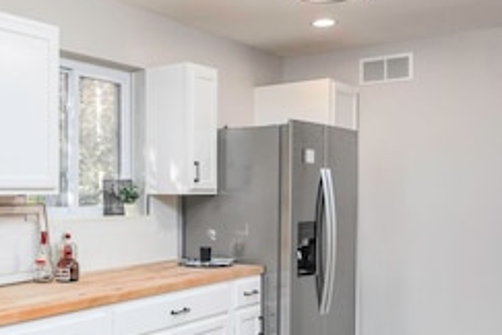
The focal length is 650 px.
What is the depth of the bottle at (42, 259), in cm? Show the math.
Edges: (44, 229), (43, 282)
True size ≈ 26.3 cm
Size in the image = √((44 - 43)² + (282 - 229)²) = 53 px
Distance from the camera = focal length × true size / size in the image = 650 × 26.3 / 53 = 322.5 cm
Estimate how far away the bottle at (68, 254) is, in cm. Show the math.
Edges: (66, 231), (66, 282)
True size ≈ 25.2 cm
Size in the image = 282 - 231 = 51 px
Distance from the camera = focal length × true size / size in the image = 650 × 25.2 / 51 = 321.2 cm
